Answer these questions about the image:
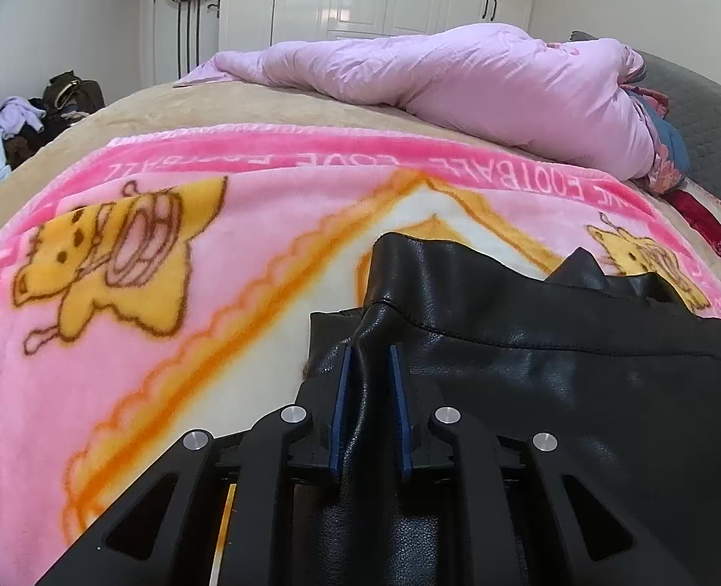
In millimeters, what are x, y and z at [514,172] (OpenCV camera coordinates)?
(204, -158, 364)

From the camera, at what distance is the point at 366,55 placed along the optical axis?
0.598m

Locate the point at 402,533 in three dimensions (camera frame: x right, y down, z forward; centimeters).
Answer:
(1.2, 7.1, 7.4)

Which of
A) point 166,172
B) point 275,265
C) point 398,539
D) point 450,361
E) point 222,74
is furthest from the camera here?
point 222,74

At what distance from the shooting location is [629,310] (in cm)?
15.5

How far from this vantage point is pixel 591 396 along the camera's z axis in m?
0.122

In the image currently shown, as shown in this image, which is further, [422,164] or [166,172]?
[422,164]

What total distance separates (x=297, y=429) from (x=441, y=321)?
86 millimetres

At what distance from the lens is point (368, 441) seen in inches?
3.77

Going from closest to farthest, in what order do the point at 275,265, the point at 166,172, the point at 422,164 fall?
the point at 275,265, the point at 166,172, the point at 422,164

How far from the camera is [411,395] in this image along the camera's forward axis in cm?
8.8

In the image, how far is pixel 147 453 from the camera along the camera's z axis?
0.111m

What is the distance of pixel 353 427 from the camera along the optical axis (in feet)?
0.321

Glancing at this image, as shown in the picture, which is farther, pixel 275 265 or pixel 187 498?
pixel 275 265

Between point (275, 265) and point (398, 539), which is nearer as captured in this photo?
point (398, 539)

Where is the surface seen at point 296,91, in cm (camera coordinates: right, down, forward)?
(-18.8, -57.2, 76.5)

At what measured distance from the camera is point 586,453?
0.102 metres

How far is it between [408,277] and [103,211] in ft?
0.859

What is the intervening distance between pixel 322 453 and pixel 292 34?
8.153 feet

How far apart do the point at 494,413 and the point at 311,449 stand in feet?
0.283

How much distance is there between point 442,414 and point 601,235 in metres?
0.370

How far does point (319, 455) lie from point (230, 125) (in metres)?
0.493

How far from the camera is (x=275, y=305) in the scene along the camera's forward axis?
0.188 m
